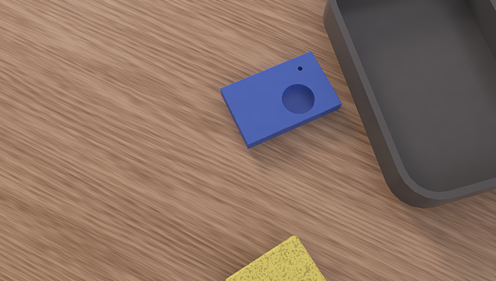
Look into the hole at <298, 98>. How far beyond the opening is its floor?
1cm

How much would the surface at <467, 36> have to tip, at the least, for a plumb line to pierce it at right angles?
0 deg

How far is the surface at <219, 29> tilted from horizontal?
0 deg

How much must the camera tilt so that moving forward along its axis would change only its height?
20 deg

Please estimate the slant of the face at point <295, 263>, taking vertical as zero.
90 deg

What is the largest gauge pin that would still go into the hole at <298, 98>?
3cm

